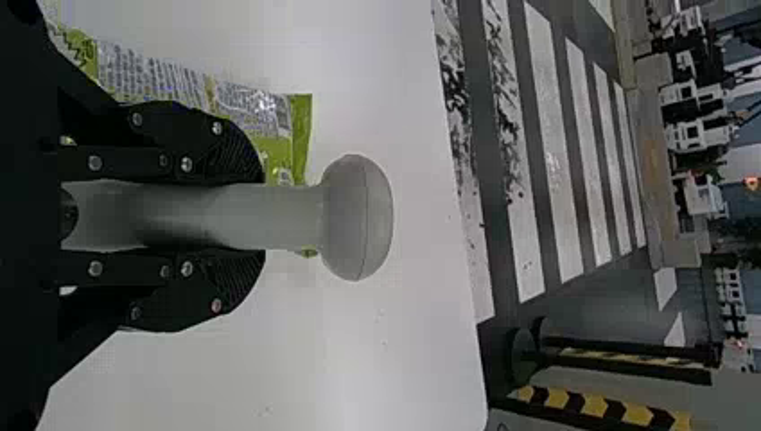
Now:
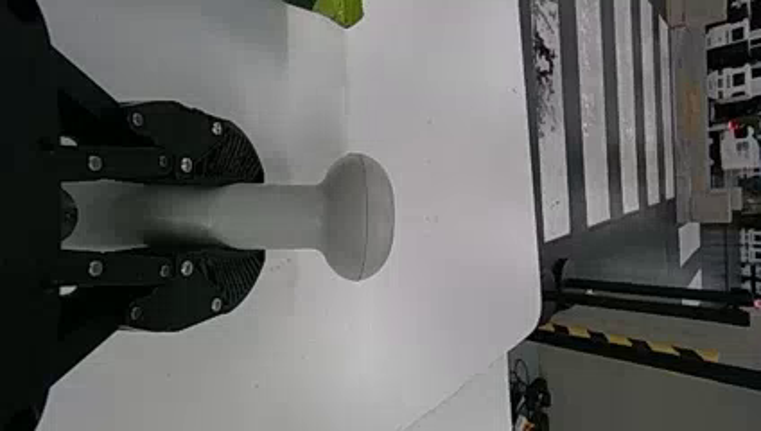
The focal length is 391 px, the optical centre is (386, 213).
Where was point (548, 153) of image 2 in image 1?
[517, 217]
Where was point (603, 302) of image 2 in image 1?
[577, 362]
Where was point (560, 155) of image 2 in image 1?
[530, 217]
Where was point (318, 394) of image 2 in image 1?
out of view
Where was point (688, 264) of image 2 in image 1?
[667, 309]
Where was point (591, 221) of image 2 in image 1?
[565, 277]
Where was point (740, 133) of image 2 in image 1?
[700, 181]
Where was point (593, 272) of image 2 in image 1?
[572, 324]
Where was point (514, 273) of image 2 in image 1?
[458, 389]
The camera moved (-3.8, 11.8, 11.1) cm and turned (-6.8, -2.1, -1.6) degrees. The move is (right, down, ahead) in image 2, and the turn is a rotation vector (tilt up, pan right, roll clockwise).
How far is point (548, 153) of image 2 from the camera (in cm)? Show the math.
Same point in image 1: (517, 217)
Lens distortion: small
Corrected for the turn = (517, 217) rotated by (6.8, 2.1, 1.6) degrees = (534, 174)
Disparity in y = 174 - 153 = 21 px
Pixels from centre = 174 - 213 = -39 px
Depth = (focal length · move down - pixels from centre · move ahead) / disparity = (391 · 11.8 - (-39) · 11.1) / 21 = (4613.8 - (-432.9)) / 21 = 5046.7 / 21 = 240.3 cm
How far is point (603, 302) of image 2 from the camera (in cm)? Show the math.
Same point in image 1: (577, 362)
Lens distortion: small
Corrected for the turn = (577, 362) rotated by (6.8, 2.1, 1.6) degrees = (584, 318)
Disparity in x = 584 - 603 = -19 px
Pixels from centre = 584 - 386 = 198 px
Depth = (focal length · move right - pixels from centre · move ahead) / disparity = (391 · (-3.8) - 198 · 11.1) / (-19) = (-1485.8 - 2197.8) / (-19) = -3683.6 / (-19) = 193.9 cm
